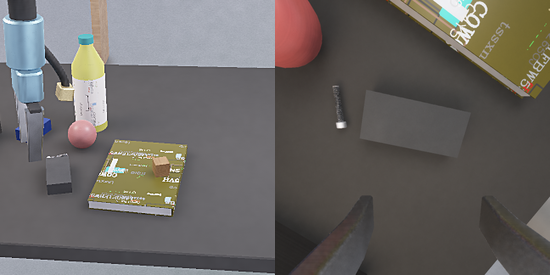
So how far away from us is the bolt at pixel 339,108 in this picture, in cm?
14.6

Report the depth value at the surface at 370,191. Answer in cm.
17.5

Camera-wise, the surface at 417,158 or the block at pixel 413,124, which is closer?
block at pixel 413,124

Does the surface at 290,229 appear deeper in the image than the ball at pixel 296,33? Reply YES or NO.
YES.

